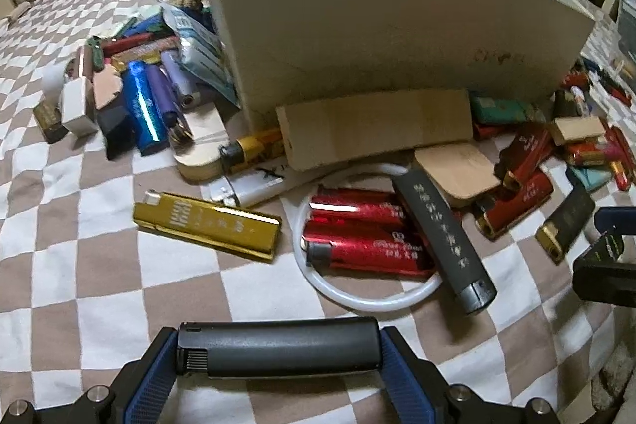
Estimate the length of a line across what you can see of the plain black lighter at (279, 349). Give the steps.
Real span ≈ 2.1 cm
Opposite edges: (278, 320), (280, 377)
Span in pixels = √((280 − 278)² + (377 − 320)²) = 57 px
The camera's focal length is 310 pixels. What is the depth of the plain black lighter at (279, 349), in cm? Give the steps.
Distance from the camera = focal length × real span / span in pixels = 310 × 2.1 / 57 = 11.4 cm
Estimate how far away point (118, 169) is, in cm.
17.2
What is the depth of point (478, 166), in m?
0.147
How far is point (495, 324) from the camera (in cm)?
11.9
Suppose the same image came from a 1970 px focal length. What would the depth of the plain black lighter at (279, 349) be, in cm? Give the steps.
Distance from the camera = focal length × real span / span in pixels = 1970 × 2.1 / 57 = 72.6 cm
